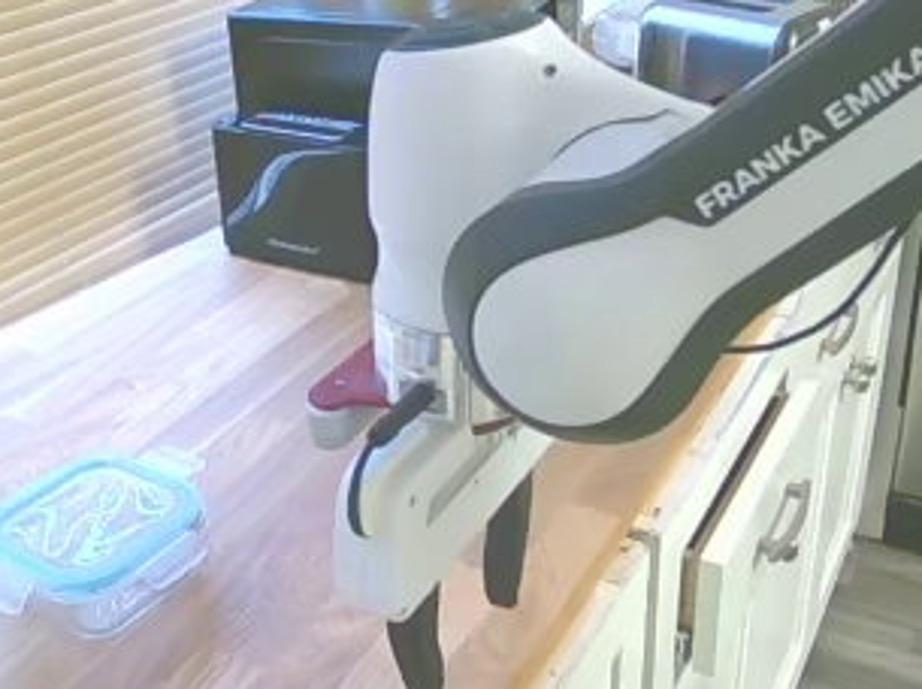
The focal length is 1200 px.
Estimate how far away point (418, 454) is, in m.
0.537
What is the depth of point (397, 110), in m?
0.501
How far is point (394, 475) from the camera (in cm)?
52.6
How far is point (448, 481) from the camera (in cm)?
56.7
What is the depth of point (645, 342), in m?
0.400
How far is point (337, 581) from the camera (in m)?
0.549
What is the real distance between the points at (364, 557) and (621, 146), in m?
0.214
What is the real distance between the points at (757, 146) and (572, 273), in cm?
7.2
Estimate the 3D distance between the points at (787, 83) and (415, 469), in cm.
24.3
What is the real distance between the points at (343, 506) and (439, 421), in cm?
6.1
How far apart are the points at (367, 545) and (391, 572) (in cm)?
1.6
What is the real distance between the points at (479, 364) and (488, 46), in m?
0.138
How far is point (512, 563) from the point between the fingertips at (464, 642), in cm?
5.2
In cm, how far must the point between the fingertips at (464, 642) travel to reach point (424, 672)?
5.6
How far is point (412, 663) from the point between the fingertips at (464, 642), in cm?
5.8
